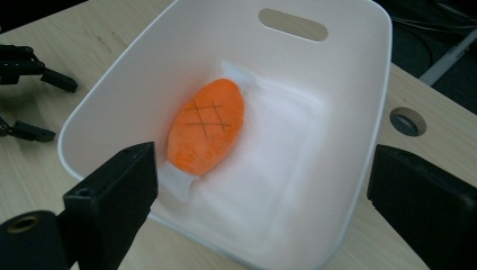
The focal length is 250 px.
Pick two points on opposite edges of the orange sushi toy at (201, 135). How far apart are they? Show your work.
True size ≈ 17.5 cm
Endpoints: (168, 194), (238, 70)
Size in the image = sqrt((238 - 168)^2 + (194 - 70)^2) = 142 px
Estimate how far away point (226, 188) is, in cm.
28.8
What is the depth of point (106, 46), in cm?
40.5
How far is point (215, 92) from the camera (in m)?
0.288
